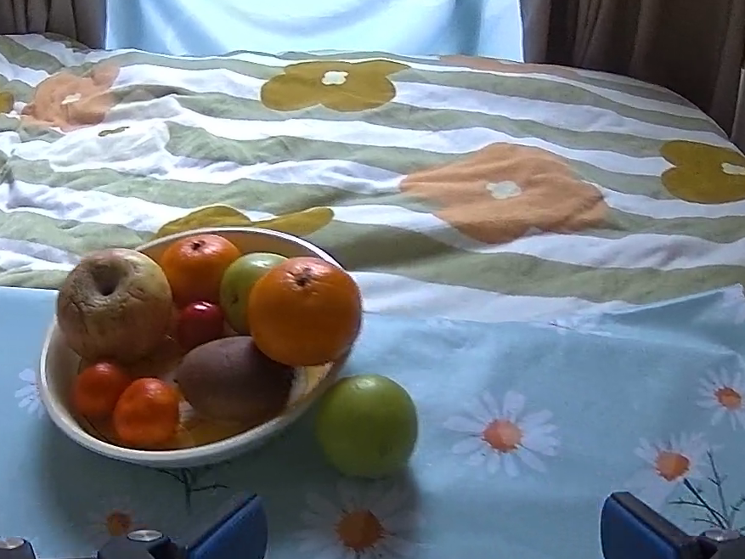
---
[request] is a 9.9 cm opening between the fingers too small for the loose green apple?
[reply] No.
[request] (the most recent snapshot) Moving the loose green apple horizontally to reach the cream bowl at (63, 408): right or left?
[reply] Left.
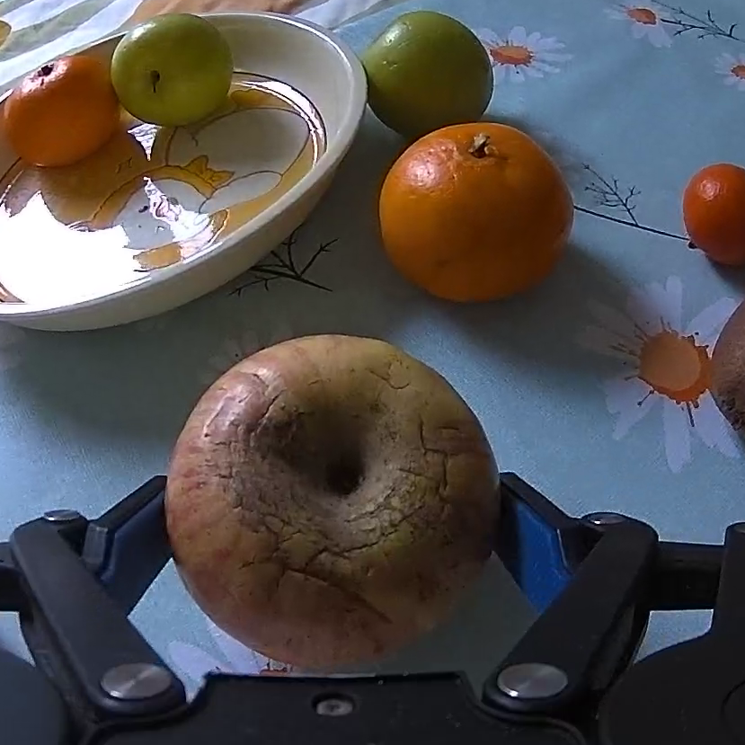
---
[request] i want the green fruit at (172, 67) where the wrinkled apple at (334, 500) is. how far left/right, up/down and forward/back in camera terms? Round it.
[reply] Right: 7 cm, then down: 14 cm, then back: 15 cm.
